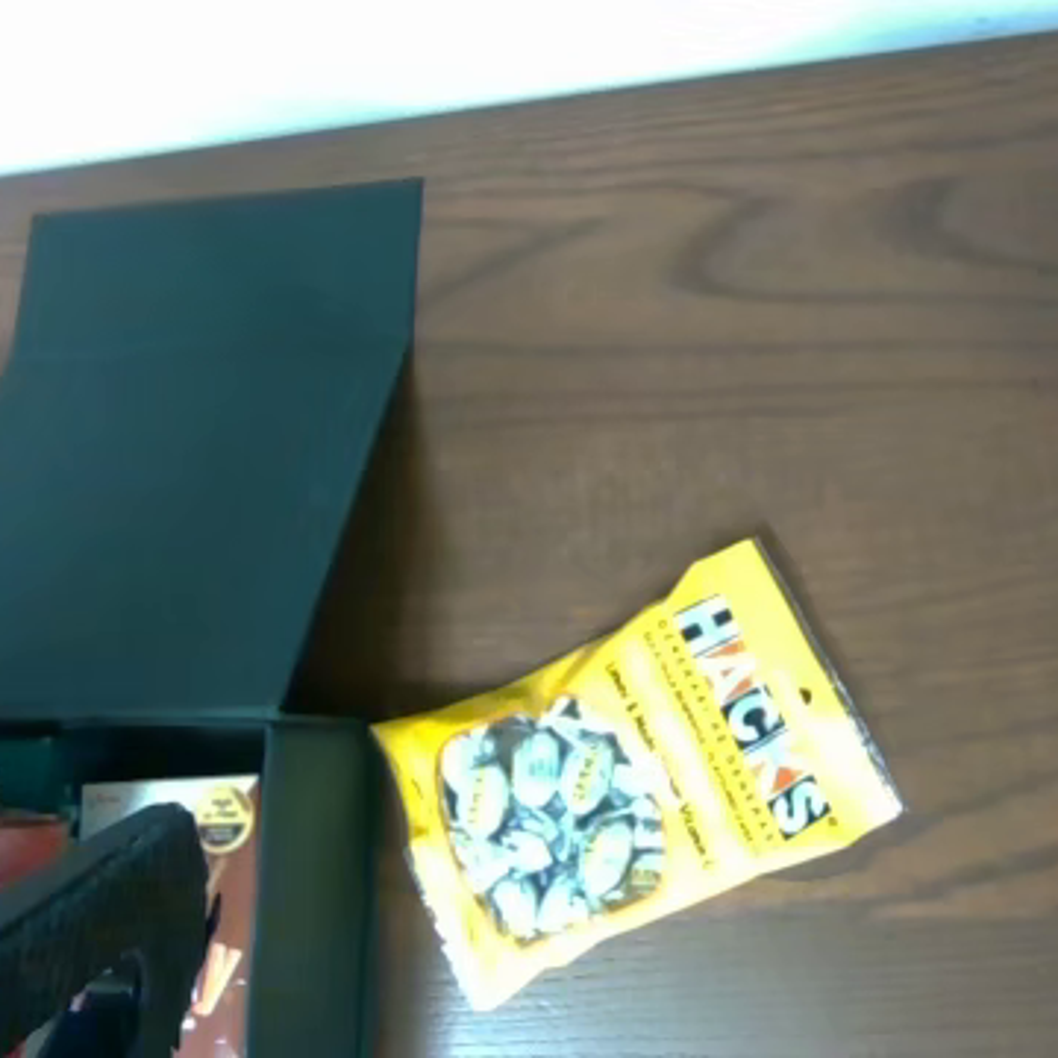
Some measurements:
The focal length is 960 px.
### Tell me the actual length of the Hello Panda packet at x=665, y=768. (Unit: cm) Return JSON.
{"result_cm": 17.0}

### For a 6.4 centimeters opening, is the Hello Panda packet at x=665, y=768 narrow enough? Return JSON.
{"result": false}

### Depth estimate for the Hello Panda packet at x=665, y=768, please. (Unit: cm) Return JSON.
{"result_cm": 33.7}

